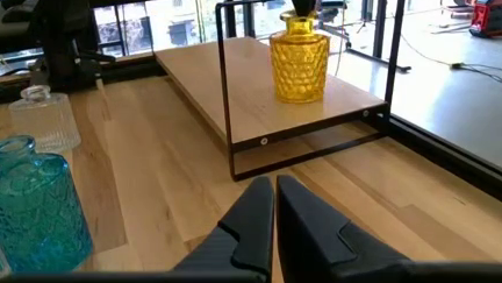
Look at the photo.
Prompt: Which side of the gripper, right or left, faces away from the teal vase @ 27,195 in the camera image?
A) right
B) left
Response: A) right

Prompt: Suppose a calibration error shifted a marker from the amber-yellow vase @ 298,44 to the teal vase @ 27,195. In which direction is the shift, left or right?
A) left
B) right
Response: A) left

